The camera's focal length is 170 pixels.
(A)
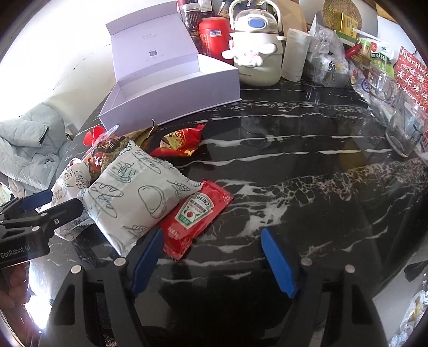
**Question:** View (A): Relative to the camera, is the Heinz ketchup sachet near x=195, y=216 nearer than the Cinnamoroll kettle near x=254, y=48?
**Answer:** Yes.

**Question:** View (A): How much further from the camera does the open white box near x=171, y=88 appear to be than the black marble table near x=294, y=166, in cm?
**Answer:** 3.5

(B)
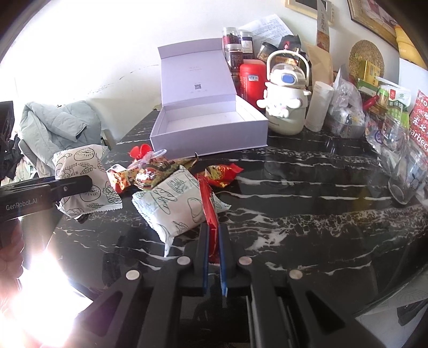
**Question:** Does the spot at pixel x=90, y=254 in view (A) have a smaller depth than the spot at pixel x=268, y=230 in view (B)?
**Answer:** Yes.

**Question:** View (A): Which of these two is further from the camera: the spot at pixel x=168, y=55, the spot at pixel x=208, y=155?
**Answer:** spot at pixel x=168, y=55

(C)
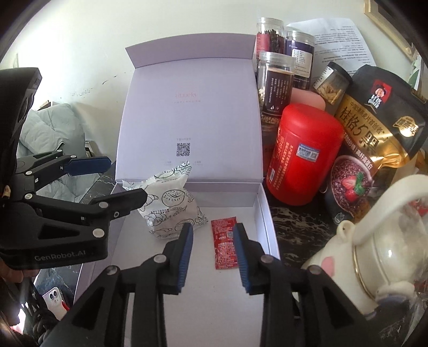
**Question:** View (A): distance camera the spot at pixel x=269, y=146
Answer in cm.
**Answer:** 18.1

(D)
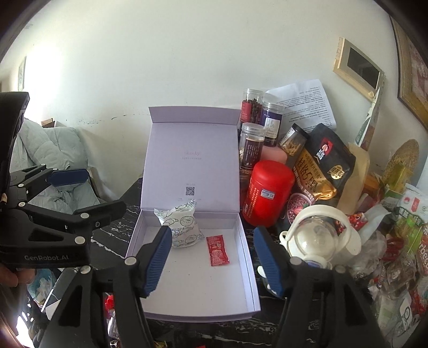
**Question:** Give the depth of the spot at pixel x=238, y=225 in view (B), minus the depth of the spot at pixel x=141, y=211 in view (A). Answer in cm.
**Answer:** 8.7

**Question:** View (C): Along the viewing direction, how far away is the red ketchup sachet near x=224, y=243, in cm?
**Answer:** 21.4

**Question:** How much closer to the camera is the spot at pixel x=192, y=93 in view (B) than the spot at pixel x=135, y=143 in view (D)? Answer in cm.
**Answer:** 18.5

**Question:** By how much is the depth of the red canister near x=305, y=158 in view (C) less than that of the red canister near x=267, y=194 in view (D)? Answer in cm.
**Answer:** 14.9

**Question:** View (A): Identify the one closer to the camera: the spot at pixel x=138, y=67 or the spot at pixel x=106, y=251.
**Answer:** spot at pixel x=106, y=251

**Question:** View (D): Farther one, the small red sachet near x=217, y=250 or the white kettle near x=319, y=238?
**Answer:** small red sachet

